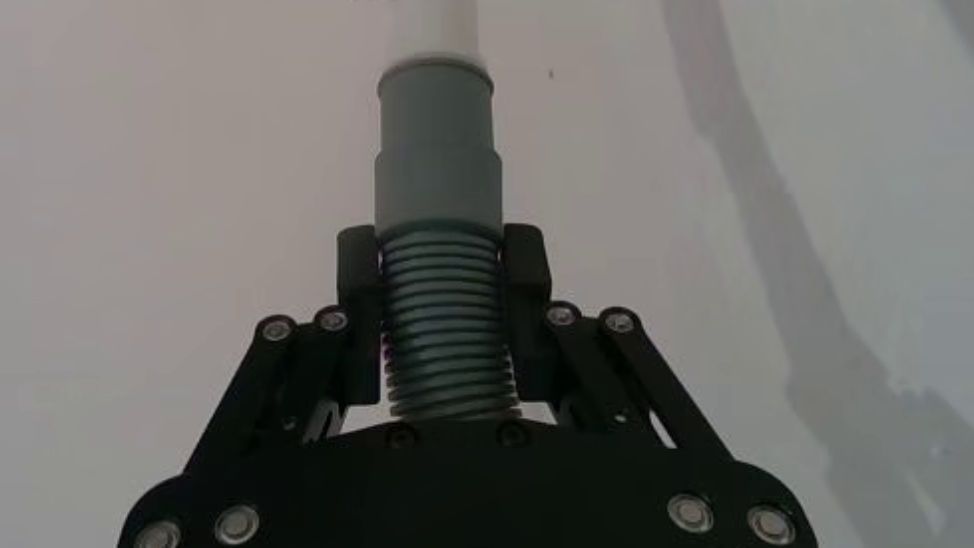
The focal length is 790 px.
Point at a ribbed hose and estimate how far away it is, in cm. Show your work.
Position in the image: (443, 341)
Edge pixels: (386, 325), (500, 322)
Span in the image = √((500 - 386)² + (325 - 322)²) = 114 px
Real span ≈ 2.1 cm
Distance from the camera = focal length × real span / span in the image = 790 × 2.1 / 114 = 14.6 cm
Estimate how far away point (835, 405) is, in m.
0.183
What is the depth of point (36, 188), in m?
0.383
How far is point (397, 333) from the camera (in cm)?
14.6
